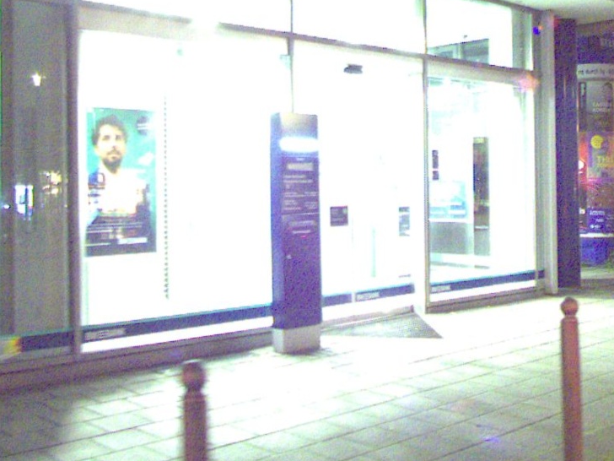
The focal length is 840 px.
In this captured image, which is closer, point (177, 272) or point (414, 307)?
point (414, 307)

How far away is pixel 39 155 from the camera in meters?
6.13

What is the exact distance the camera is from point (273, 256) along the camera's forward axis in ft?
23.1

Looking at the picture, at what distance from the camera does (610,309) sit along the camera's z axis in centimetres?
935

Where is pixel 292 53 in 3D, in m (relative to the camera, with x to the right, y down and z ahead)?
(-0.14, -1.55, 7.54)

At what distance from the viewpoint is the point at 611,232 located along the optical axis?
48.5ft

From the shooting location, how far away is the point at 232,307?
10369 millimetres

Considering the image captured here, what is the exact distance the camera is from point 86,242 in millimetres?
6281

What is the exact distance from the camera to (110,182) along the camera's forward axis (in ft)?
22.1

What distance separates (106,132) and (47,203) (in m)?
0.89

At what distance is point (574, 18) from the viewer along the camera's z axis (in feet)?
36.6

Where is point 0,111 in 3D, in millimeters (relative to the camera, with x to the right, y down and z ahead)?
(-2396, -899, 6375)

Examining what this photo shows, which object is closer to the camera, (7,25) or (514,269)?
(7,25)

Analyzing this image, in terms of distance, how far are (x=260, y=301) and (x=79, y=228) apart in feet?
6.26

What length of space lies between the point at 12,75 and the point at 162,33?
1214 millimetres

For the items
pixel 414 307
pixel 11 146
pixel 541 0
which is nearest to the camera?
pixel 11 146

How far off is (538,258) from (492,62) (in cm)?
246

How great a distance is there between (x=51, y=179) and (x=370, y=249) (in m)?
7.09

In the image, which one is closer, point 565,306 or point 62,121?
point 62,121

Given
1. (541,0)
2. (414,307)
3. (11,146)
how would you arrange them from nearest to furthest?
(11,146), (414,307), (541,0)

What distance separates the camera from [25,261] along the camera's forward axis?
248 inches

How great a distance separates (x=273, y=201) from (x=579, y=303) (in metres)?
4.48

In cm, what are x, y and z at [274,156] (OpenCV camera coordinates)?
(-28, -60, 703)
